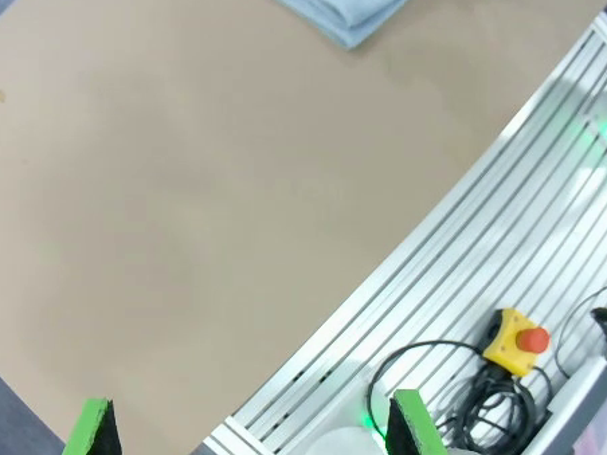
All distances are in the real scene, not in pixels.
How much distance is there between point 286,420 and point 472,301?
0.33 meters

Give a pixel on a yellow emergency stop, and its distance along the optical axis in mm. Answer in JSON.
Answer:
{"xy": [516, 341], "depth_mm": 650}

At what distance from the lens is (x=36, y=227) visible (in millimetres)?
533

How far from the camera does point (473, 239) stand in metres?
0.72

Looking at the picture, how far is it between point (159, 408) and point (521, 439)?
561mm

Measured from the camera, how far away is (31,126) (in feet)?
1.77

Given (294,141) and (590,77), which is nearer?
(294,141)

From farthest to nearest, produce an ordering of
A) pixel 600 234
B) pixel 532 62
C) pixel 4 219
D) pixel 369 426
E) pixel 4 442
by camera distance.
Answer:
pixel 4 442 → pixel 600 234 → pixel 369 426 → pixel 532 62 → pixel 4 219

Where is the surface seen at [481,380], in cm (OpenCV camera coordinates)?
(27.2, 22.2, 67.6)

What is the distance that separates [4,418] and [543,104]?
172.8cm

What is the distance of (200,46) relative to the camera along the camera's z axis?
56.2 cm

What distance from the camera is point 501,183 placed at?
727mm

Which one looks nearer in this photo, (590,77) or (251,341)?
(251,341)

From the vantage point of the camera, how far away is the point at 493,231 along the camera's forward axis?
72.3 centimetres

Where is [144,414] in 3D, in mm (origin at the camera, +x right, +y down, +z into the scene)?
(-188, 222, 532)

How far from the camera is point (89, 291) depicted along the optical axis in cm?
53.5

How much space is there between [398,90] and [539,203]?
1.086 ft

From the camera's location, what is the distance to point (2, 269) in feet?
1.73
